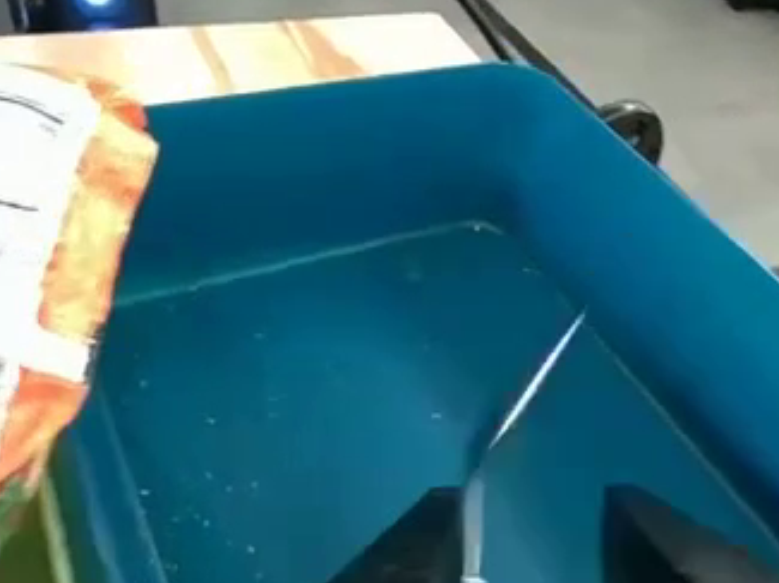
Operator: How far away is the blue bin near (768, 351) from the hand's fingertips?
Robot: About 14.6 centimetres
